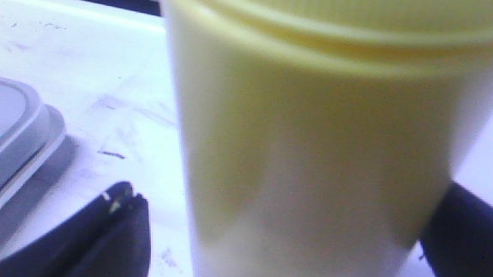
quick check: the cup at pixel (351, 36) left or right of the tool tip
right
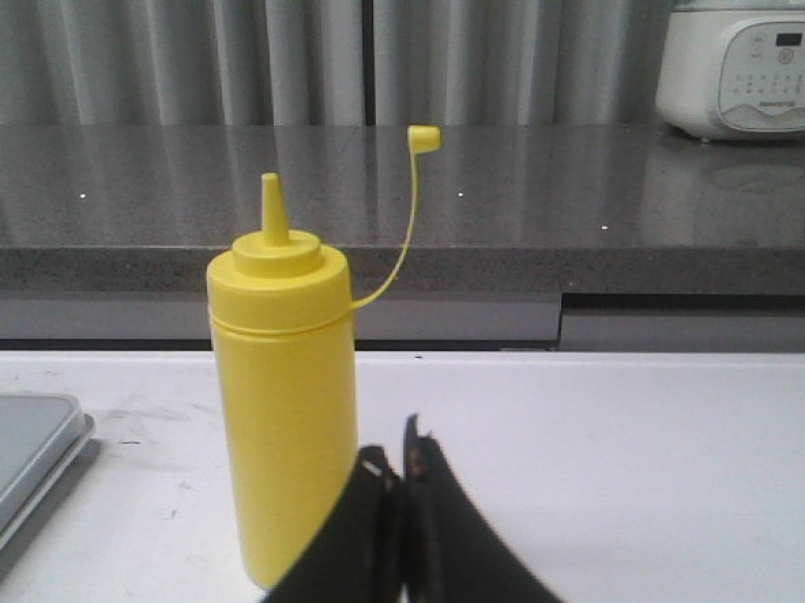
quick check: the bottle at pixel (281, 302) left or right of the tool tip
left
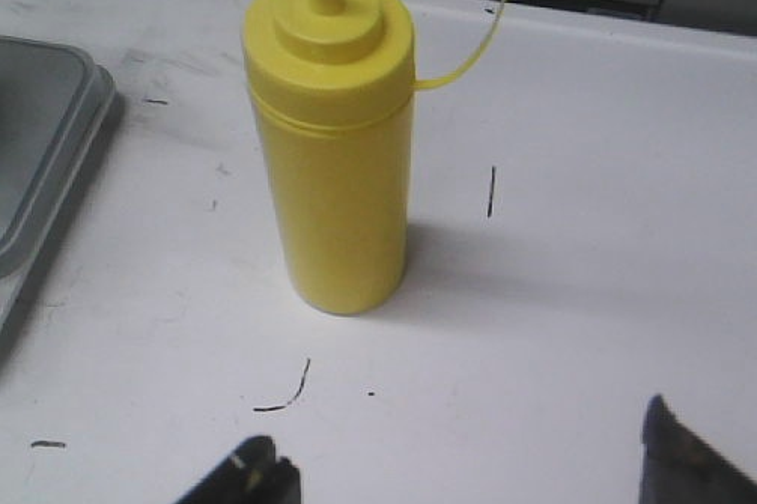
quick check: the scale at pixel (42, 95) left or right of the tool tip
left
